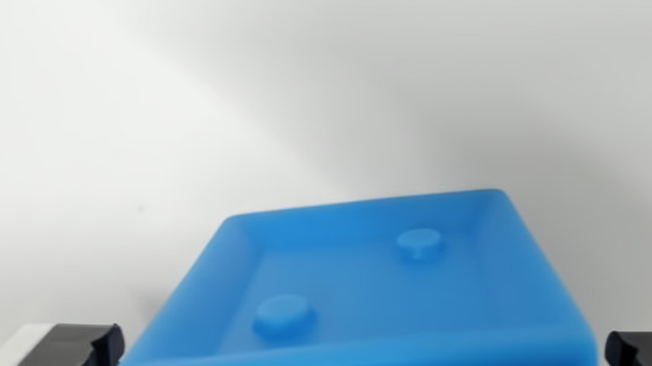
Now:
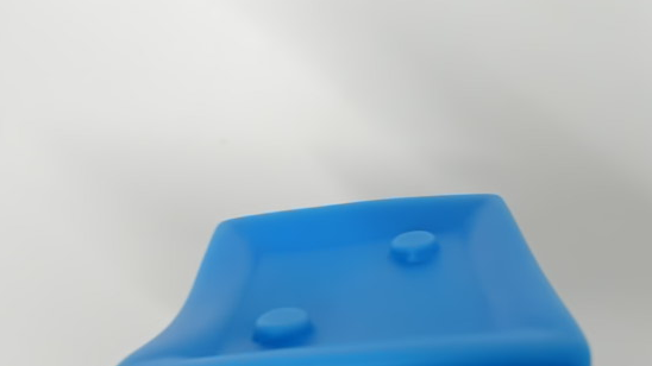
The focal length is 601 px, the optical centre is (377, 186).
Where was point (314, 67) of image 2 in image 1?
[287, 87]
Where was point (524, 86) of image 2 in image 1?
[637, 118]
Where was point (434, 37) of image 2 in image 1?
[489, 37]
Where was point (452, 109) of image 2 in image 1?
[516, 157]
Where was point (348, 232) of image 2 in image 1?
moved
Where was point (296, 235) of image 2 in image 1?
moved
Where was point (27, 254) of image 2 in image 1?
out of view
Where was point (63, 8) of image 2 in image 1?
out of view
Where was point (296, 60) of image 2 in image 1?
[257, 75]
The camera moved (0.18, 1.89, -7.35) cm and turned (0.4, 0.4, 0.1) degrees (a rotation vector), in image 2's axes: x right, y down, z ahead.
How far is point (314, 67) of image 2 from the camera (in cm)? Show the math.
Same point in image 1: (287, 87)
Lens distortion: small
With the camera's turn undone = (287, 87) rotated by (-0.4, -0.4, -0.1) degrees = (283, 91)
Parallax in x = 283 − 314 = -31 px
Pixels from centre = 283 − 377 = -94 px
Depth = (focal length × move right − pixels from centre × move ahead) ÷ parallax = (601 × 0.18 − (-94) × (-7.35)) ÷ (-31) = (108.18 − 690.9) ÷ (-31) = -582.72 ÷ (-31) = 18.8 cm
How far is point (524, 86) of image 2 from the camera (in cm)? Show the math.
Same point in image 1: (637, 118)
Lens distortion: small
With the camera's turn undone = (637, 118) rotated by (-0.4, -0.4, -0.1) degrees = (632, 122)
Parallax in x = 632 − 524 = 108 px
Pixels from centre = 632 − 377 = 255 px
Depth = (focal length × move right − pixels from centre × move ahead) ÷ parallax = (601 × 0.18 − 255 × (-7.35)) ÷ 108 = (108.18 − (-1874.25)) ÷ 108 = 1982.43 ÷ 108 = 18.4 cm
